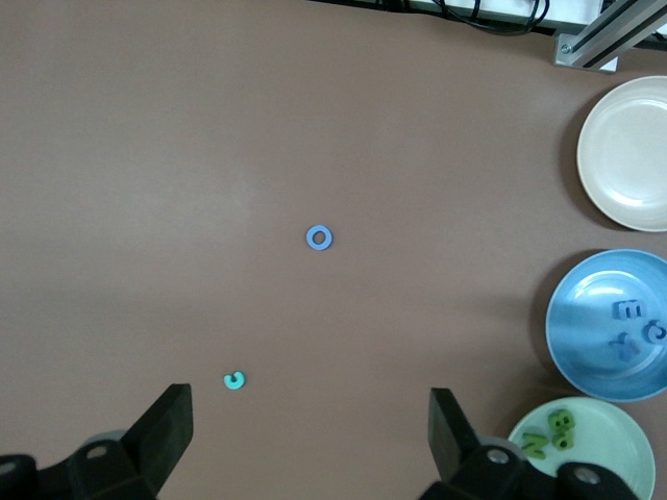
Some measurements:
- Give me the depth of the point at 99,52.
- Around 0.541 m
- At what distance from the camera does the point at 380,89 appear?
- Around 0.536 m
- Give the depth of the point at 65,159 relative to the camera.
- Around 0.543 m
- Compute the depth of the point at 84,289 in camera coordinates.
- Around 0.544 m
